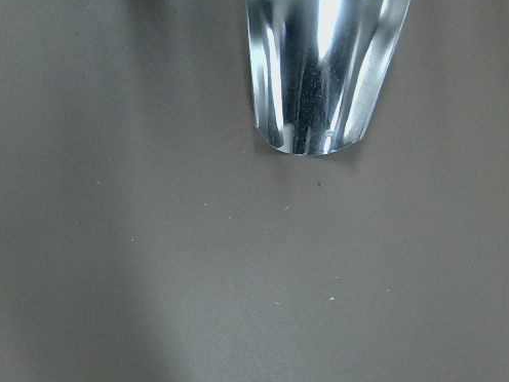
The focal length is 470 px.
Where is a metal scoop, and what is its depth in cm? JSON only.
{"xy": [325, 29], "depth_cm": 28.9}
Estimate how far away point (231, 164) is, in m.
0.318
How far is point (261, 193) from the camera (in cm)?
32.1
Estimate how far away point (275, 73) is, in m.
0.293
